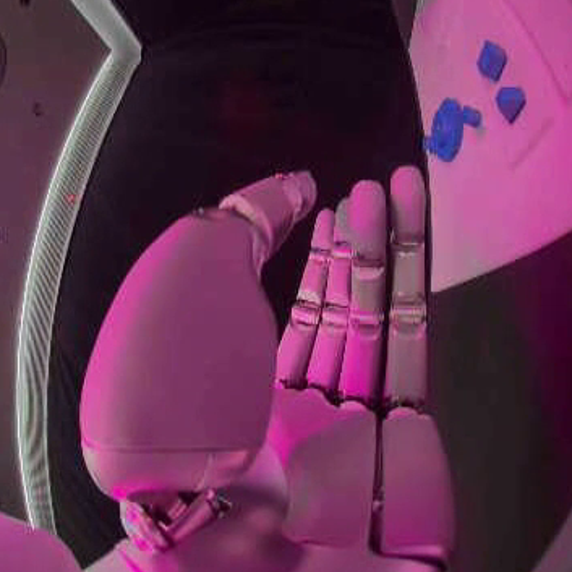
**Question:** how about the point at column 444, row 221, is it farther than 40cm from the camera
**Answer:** no

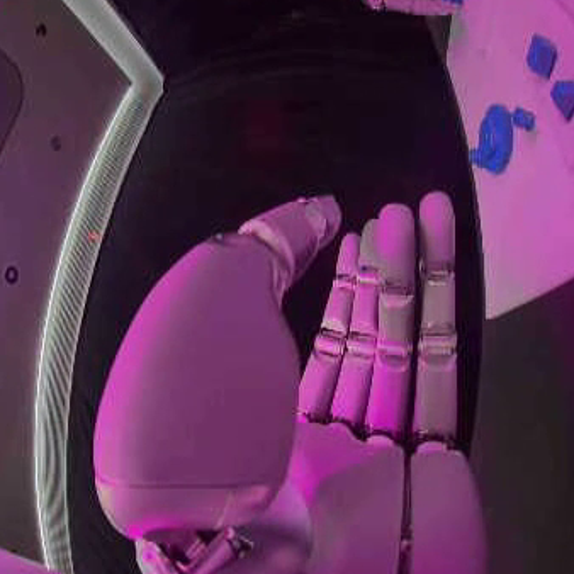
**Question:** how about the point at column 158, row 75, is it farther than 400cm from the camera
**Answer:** no

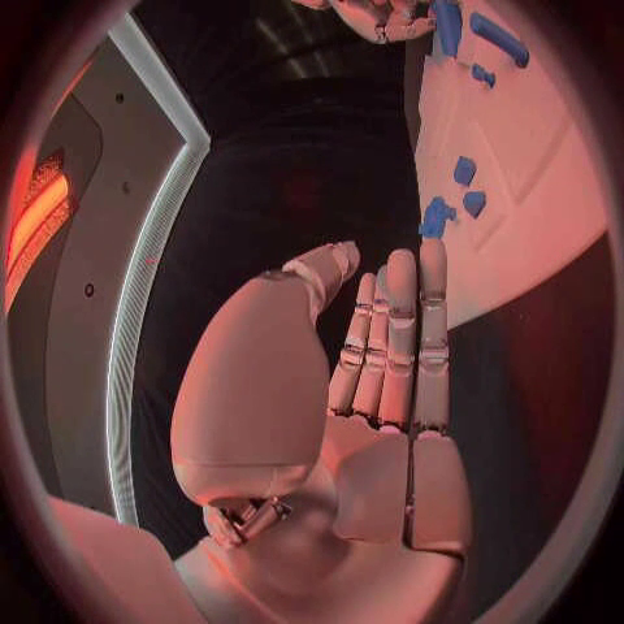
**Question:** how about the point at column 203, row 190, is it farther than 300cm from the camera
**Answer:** no

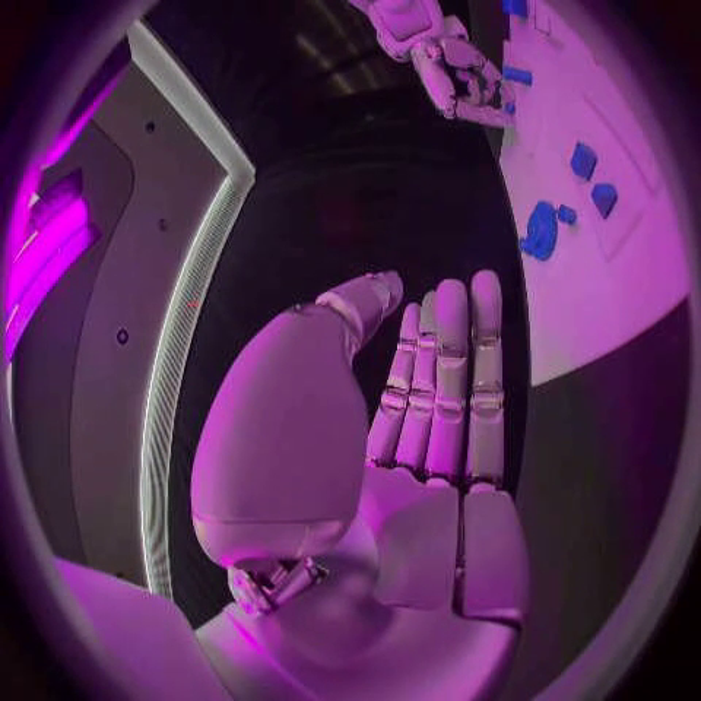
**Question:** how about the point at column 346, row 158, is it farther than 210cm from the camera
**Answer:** no

